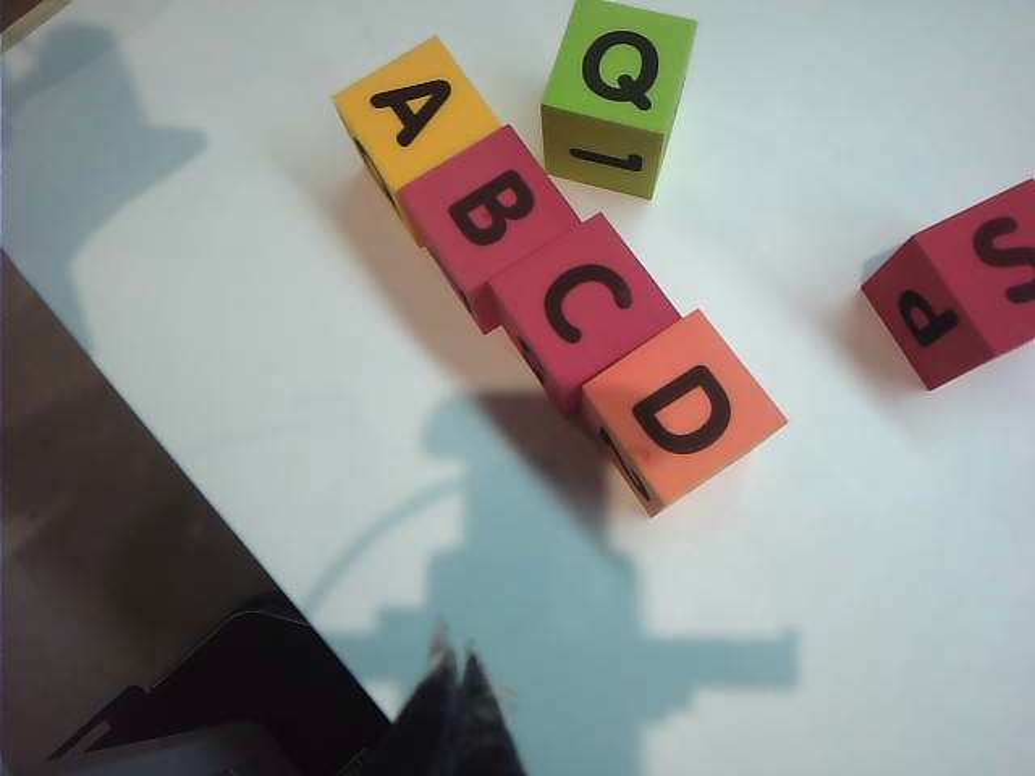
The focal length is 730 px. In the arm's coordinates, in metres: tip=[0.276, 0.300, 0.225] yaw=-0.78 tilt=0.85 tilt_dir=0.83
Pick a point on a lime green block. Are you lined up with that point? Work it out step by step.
Lime green block: at (623, 57)
Spot straight below the gripper: (533, 632)
Gap right in the image ≈ 0.034 m
Gap up in the image ≈ 0.213 m
Image right, in the arm's axes = (cos(yaw), sin(yaw)) = (cos(-0.78), sin(-0.78)) = (0.711, -0.703)
Image up, in the arm's axes = (-sin(yaw), cos(yaw)) = (0.703, 0.711)
Move = gap right × image right + gap up × image up = 0.034 × (0.711, -0.703) + 0.213 × (0.703, 0.711) = (0.174, 0.128) m
Target = tip + move = (0.276, 0.300) + (0.174, 0.128) = (0.450, 0.428) m
Length of the move = √(0.174² + 0.128²) = 0.216 m
Lined up (within 0.02 m)? 0.216 ≥ 0.02, so no
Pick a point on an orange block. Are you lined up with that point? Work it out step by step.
Orange block: at (676, 411)
Spot straight below the gripper: (533, 632)
Gap right in the image ≈ 0.050 m
Gap up in the image ≈ 0.073 m
Image right, in the arm's axes = (cos(yaw), sin(yaw)) = (cos(-0.78), sin(-0.78)) = (0.711, -0.703)
Image up, in the arm's axes = (-sin(yaw), cos(yaw)) = (0.703, 0.711)
Move = gap right × image right + gap up × image up = 0.050 × (0.711, -0.703) + 0.073 × (0.703, 0.711) = (0.087, 0.017) m
Target = tip + move = (0.276, 0.300) + (0.087, 0.017) = (0.363, 0.317) m
Length of the move = √(0.087² + 0.017²) = 0.089 m
Lined up (within 0.02 m)? 0.089 ≥ 0.02, so no
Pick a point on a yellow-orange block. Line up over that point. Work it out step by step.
Yellow-orange block: at (414, 112)
Spot straight below the gripper: (533, 632)
Gap right in the image ≈ -0.046 m
Gap up in the image ≈ 0.191 m
Image right, in the arm's axes = (cos(yaw), sin(yaw)) = (cos(-0.78), sin(-0.78)) = (0.711, -0.703)
Image up, in the arm's axes = (-sin(yaw), cos(yaw)) = (0.703, 0.711)
Move = gap right × image right + gap up × image up = -0.046 × (0.711, -0.703) + 0.191 × (0.703, 0.711) = (0.102, 0.168) m
Target = tip + move = (0.276, 0.300) + (0.102, 0.168) = (0.378, 0.468) m
Length of the move = √(0.102² + 0.168²) = 0.197 m
Lined up before the move (within 0.02 m)? 0.197 ≥ 0.02, so no
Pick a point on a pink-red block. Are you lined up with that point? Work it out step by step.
Pink-red block: at (954, 295)
Spot straight below the gripper: (533, 632)
Gap right in the image ≈ 0.145 m
Gap up in the image ≈ 0.115 m
Image right, in the arm's axes = (cos(yaw), sin(yaw)) = (cos(-0.78), sin(-0.78)) = (0.711, -0.703)
Image up, in the arm's axes = (-sin(yaw), cos(yaw)) = (0.703, 0.711)
Move = gap right × image right + gap up × image up = 0.145 × (0.711, -0.703) + 0.115 × (0.703, 0.711) = (0.184, -0.020) m
Target = tip + move = (0.276, 0.300) + (0.184, -0.020) = (0.460, 0.280) m
Length of the move = √(0.184² + (-0.020)²) = 0.185 m
Lined up (within 0.02 m)? 0.185 ≥ 0.02, so no
